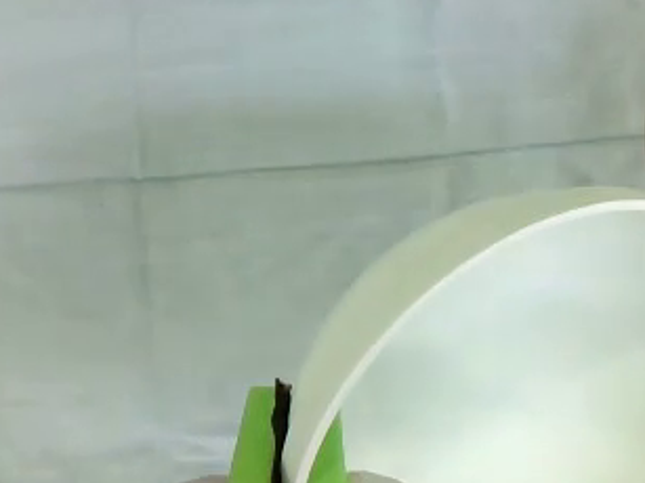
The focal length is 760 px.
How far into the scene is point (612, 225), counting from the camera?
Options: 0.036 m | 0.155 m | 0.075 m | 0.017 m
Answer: 0.155 m
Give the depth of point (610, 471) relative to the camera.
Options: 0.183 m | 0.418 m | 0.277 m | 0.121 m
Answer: 0.183 m
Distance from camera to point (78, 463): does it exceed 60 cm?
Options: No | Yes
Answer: No
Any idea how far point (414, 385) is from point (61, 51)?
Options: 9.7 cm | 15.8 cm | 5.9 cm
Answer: 15.8 cm
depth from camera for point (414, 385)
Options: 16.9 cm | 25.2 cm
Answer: 16.9 cm
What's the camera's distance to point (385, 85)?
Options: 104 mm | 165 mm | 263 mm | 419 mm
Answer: 263 mm
